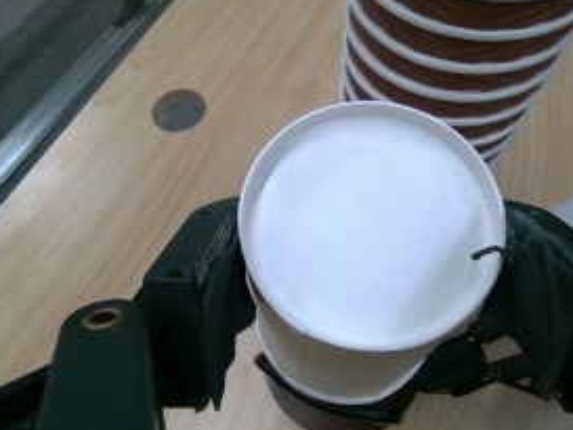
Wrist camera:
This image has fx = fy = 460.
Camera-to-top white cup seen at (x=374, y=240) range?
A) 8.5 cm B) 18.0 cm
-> A)
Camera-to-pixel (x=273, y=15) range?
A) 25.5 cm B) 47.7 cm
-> B)
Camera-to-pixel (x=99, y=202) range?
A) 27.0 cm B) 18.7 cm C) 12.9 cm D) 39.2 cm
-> D)
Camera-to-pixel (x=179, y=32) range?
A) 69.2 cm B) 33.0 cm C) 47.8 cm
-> C)
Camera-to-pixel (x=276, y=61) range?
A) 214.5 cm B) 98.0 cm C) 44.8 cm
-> C)
